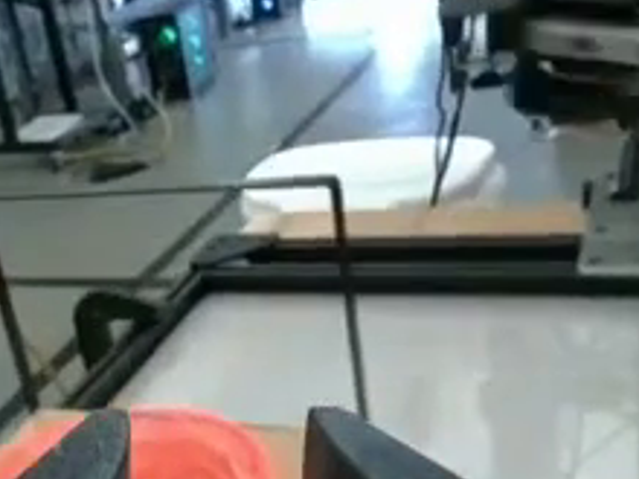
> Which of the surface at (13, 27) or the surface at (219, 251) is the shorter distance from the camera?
The surface at (219, 251)
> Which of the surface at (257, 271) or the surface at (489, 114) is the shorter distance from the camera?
The surface at (257, 271)
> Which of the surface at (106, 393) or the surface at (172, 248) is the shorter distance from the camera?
The surface at (106, 393)
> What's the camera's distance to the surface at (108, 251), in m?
About 3.22 m
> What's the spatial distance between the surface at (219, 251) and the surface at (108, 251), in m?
About 2.50 m
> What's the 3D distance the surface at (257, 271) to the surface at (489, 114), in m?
About 2.81 m
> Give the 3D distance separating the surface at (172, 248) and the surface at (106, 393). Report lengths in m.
About 2.56 m
